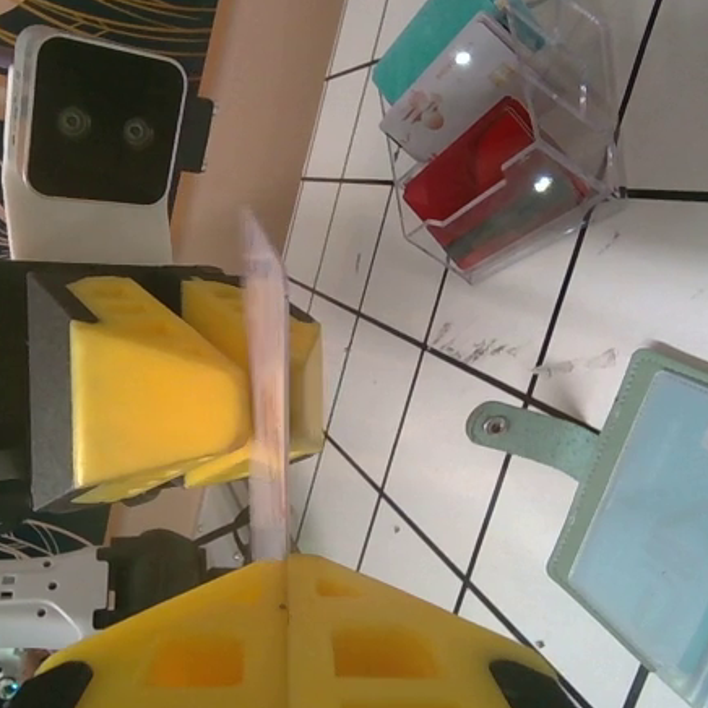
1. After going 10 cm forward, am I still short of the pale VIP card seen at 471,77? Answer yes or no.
Yes
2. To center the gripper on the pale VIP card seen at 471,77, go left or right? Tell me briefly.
Looks like right.
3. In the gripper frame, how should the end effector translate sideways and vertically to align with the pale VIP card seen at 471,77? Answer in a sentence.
Shift 9.0 cm right and 5.6 cm up.
